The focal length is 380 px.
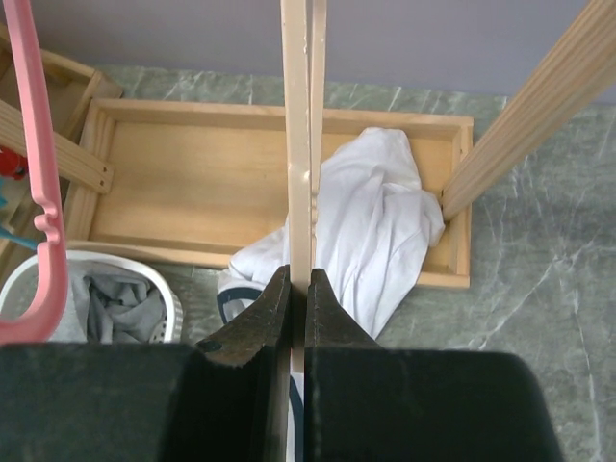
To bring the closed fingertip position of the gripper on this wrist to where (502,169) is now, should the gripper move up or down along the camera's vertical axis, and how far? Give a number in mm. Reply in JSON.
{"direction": "up", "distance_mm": 72}

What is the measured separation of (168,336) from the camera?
17.99 inches

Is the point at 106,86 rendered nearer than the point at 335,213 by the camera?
No

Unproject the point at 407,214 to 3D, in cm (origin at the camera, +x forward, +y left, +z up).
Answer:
(48.7, -11.9, 1.9)

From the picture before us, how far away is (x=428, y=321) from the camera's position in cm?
52.1

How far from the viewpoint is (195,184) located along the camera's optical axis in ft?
1.919

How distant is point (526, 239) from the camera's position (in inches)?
21.04

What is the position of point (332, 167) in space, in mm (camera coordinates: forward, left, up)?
(493, -22, 79)

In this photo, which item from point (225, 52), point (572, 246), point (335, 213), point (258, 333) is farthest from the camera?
point (225, 52)

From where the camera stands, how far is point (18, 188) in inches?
21.99

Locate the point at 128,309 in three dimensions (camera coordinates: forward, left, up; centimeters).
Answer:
(49.6, 24.6, -10.6)

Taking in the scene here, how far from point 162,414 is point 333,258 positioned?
45.9 centimetres

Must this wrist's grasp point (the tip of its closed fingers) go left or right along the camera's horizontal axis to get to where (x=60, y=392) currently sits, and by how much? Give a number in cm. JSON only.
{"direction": "left", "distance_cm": 1.6}

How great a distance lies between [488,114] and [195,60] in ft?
1.553

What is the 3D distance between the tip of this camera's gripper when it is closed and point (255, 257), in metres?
0.359

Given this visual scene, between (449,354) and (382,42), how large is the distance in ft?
1.827

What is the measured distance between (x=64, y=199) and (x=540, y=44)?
70.8 cm

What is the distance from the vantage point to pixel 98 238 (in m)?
0.576

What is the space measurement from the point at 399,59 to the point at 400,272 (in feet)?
1.007

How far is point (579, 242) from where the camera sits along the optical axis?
52.8 cm

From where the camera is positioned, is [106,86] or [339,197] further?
[106,86]

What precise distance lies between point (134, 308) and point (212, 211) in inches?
6.84

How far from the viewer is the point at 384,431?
0.029 metres

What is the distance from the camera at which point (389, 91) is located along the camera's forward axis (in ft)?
1.961

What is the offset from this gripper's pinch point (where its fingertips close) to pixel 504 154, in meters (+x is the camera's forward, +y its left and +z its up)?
(0.164, -0.163, 0.081)

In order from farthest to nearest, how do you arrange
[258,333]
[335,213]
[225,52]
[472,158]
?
1. [225,52]
2. [335,213]
3. [472,158]
4. [258,333]
